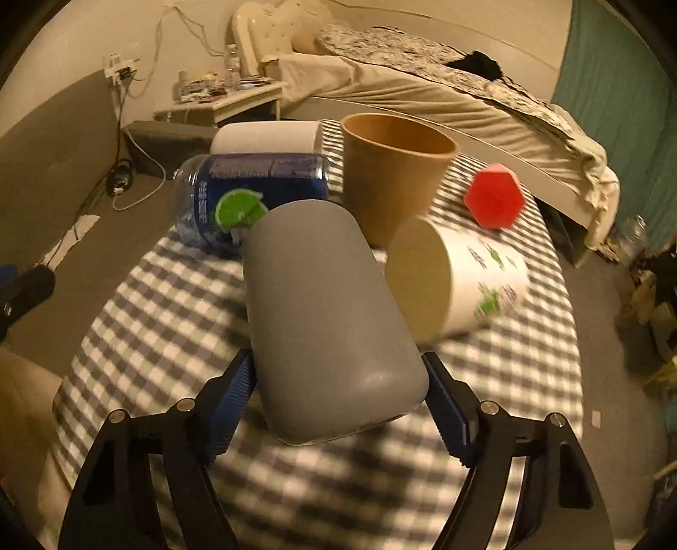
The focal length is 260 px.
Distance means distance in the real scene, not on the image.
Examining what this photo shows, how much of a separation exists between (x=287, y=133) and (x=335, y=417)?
208mm

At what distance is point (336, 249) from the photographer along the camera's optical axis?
109mm

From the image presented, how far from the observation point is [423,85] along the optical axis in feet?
2.69

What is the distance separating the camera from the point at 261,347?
9.8cm

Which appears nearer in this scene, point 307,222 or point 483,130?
point 307,222

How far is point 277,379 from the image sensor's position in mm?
87

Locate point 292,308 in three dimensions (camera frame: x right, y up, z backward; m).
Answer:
(-0.017, -0.009, -0.096)

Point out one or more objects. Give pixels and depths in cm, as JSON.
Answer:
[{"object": "brown paper cup", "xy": [396, 169], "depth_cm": 14.6}, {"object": "white printed paper cup", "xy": [461, 274], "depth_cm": 11.0}, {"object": "blue bottle", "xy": [250, 194], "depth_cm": 14.9}, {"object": "grey cup", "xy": [326, 313], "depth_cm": 9.2}, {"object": "checked table", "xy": [140, 322], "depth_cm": 14.3}]

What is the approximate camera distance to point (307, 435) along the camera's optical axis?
7.8cm

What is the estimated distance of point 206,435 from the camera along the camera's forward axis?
61mm

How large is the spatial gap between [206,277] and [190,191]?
0.06 meters

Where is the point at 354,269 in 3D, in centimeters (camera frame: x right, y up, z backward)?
(0.6, 0.6, -10.5)

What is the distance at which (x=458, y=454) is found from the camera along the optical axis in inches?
2.49

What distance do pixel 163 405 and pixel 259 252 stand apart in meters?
0.11

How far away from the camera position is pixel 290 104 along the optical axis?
1030 millimetres

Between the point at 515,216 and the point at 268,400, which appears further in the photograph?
the point at 515,216

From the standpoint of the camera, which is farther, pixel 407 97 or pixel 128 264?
pixel 407 97

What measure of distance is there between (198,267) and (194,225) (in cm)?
3.6
